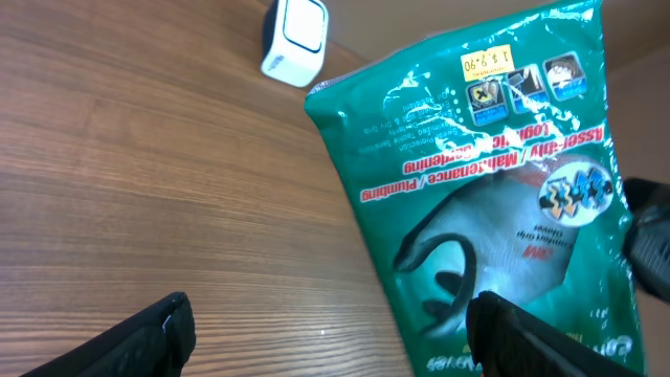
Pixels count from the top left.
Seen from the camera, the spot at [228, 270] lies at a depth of 39.9 centimetres.
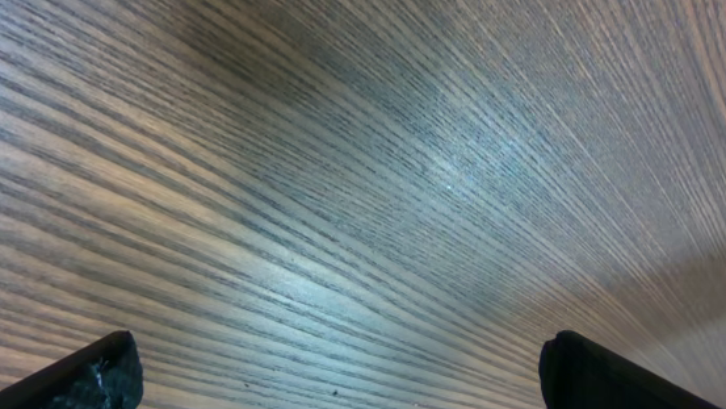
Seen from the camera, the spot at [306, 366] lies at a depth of 18.0 centimetres.
